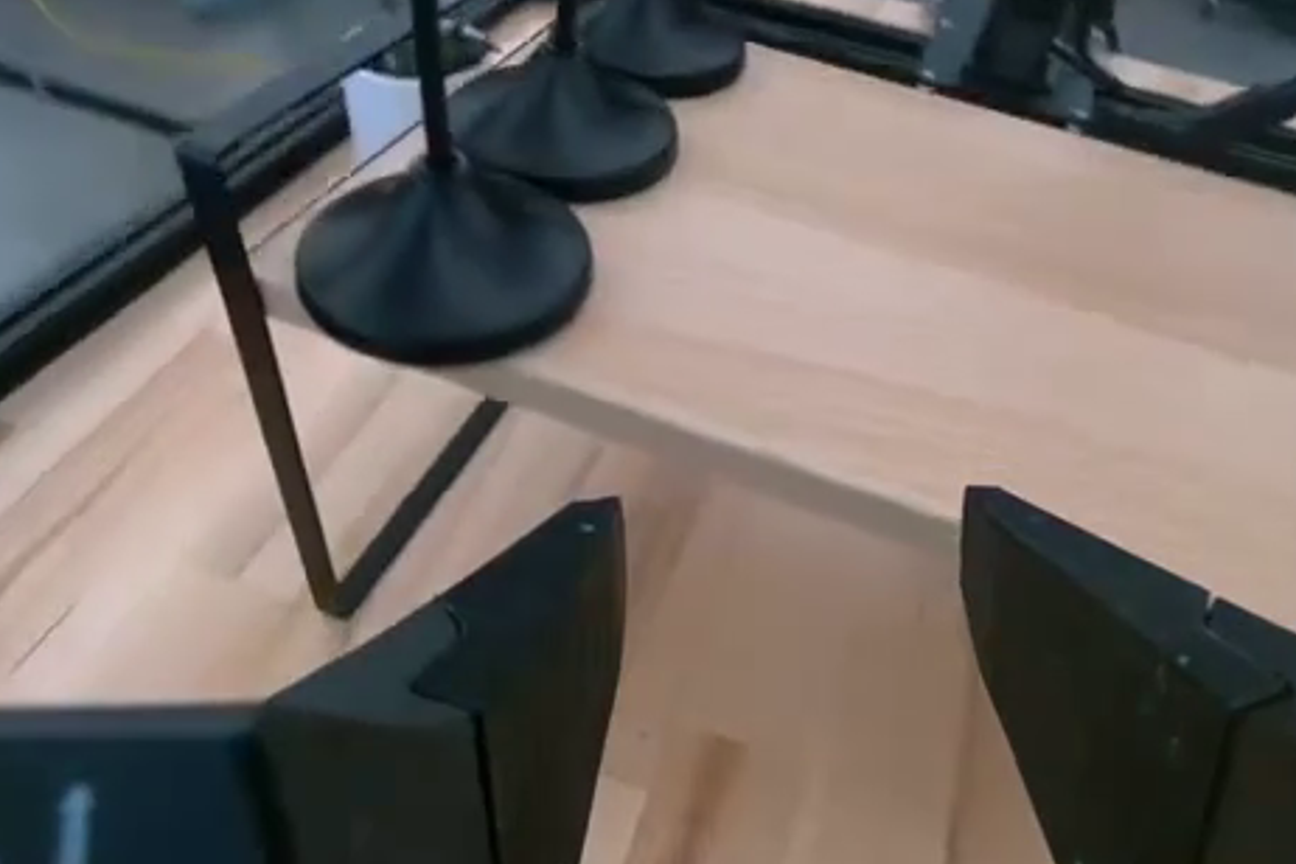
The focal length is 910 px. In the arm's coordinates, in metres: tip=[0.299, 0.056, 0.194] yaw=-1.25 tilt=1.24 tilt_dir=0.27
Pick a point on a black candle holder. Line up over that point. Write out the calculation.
Black candle holder: pixel (657, 43)
Going straight down, the gripper lands at: (732, 762)
Error right in the image ≈ -0.027 m
Error up in the image ≈ 0.227 m
Image right, in the arm's axes = (cos(yaw), sin(yaw)) = (cos(-1.25), sin(-1.25)) = (0.315, -0.949)
Image up, in the arm's axes = (-sin(yaw), cos(yaw)) = (0.949, 0.315)
Move = error right * image right + error up * image up = -0.027 * (0.315, -0.949) + 0.227 * (0.949, 0.315) = (0.207, 0.097) m
Goal = tip + move = (0.299, 0.056) + (0.207, 0.097) = (0.506, 0.153) m
Length of the move = sqrt(0.207^2 + 0.097^2) = 0.229 m
Lined up before moving (within 0.02 m)? 0.229 >= 0.02, so no
